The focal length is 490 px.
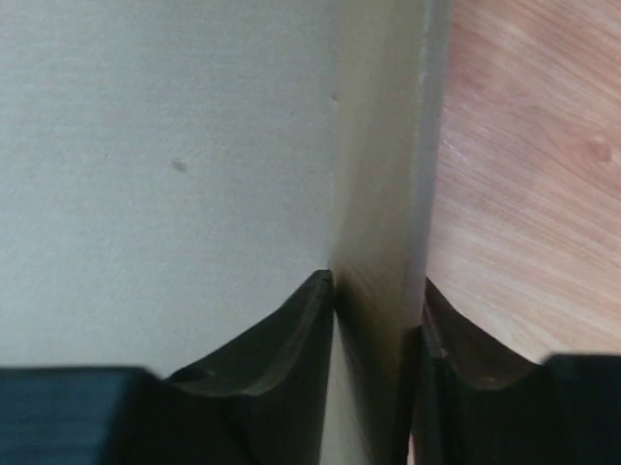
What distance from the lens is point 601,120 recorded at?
13.9 centimetres

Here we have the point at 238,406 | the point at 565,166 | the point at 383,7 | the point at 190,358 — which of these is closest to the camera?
the point at 238,406

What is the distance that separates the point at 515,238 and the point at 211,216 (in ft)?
0.32

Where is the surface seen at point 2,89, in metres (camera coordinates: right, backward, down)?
(-0.089, -0.151, -0.042)

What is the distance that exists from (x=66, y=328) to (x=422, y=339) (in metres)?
0.13

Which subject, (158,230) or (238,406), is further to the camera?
(158,230)

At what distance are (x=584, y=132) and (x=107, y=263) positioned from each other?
0.513ft

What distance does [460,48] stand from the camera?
0.448 feet

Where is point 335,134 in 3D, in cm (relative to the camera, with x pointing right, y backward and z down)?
(0.8, -14.6, -2.9)

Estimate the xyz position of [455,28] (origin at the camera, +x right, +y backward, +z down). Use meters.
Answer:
(0.042, -0.135, -0.059)

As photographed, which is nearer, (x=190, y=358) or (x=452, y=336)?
(x=452, y=336)

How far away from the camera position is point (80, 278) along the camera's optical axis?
0.17 meters

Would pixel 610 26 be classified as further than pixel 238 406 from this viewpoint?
Yes

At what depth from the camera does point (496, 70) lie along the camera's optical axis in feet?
0.45

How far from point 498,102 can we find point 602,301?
0.08 metres

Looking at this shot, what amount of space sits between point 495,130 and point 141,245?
0.12 meters

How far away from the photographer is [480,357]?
8.0 centimetres

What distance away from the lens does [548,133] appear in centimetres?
14.1

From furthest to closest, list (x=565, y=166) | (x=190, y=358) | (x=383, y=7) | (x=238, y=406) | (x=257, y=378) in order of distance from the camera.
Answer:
(x=190, y=358)
(x=565, y=166)
(x=383, y=7)
(x=257, y=378)
(x=238, y=406)

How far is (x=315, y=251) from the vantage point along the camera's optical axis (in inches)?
6.18

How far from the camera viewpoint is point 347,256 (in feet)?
0.45

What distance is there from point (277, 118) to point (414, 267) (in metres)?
0.07

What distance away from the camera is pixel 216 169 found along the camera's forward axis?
0.15 metres
